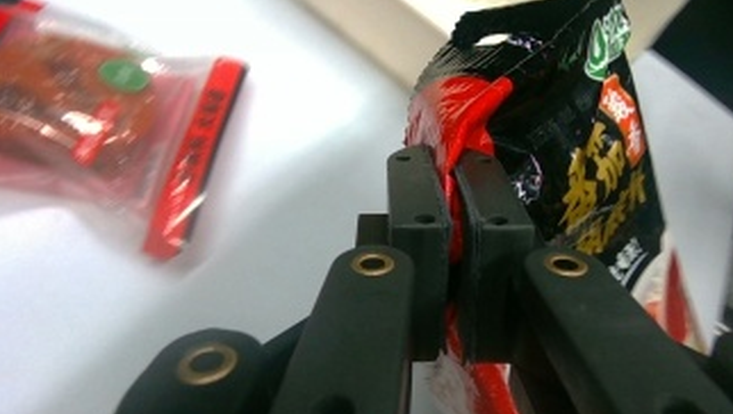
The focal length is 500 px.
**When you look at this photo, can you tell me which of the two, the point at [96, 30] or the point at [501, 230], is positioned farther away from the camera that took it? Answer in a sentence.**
Of the point at [96, 30] and the point at [501, 230], the more distant from the viewpoint is the point at [96, 30].

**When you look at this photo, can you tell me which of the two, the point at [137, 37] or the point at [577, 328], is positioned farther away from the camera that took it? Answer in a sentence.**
Of the point at [137, 37] and the point at [577, 328], the more distant from the viewpoint is the point at [137, 37].

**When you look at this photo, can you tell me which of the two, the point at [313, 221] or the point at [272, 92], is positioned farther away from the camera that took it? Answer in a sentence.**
Of the point at [313, 221] and the point at [272, 92], the more distant from the viewpoint is the point at [272, 92].

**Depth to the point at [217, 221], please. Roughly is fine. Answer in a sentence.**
From the lens, the point at [217, 221] is about 206 mm away.

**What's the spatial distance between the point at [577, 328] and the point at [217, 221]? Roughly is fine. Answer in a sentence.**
As the crow flies, the point at [577, 328] to the point at [217, 221] is 170 mm.

